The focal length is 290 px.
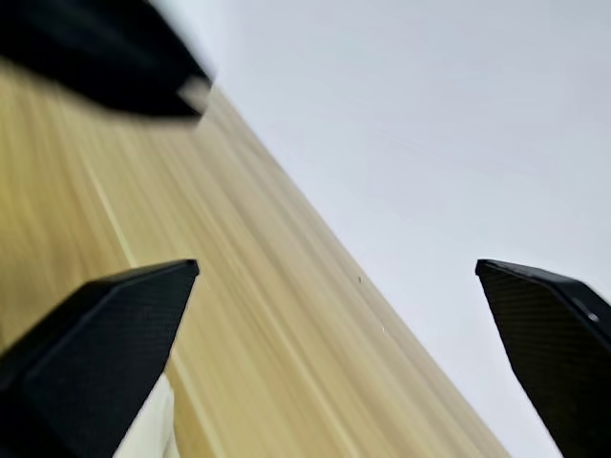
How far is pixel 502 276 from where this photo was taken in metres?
0.080

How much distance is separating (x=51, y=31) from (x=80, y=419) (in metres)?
0.109

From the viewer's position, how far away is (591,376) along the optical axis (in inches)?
2.18

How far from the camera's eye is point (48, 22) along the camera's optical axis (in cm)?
8.4

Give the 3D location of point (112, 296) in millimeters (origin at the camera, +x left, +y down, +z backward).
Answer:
(41, 11, -60)

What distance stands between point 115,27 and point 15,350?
10.6 cm

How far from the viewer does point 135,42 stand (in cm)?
10.4

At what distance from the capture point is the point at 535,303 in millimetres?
69

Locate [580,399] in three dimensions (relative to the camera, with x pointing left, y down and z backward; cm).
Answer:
(-5.5, 3.2, -5.7)

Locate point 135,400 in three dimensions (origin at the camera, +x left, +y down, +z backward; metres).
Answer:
(0.042, 0.037, -0.069)

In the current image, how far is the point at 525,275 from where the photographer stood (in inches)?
2.77

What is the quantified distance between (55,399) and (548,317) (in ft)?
0.319

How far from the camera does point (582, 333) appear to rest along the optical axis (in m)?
0.056

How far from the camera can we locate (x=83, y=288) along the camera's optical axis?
0.062 meters

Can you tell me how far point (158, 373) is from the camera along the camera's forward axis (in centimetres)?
7.8
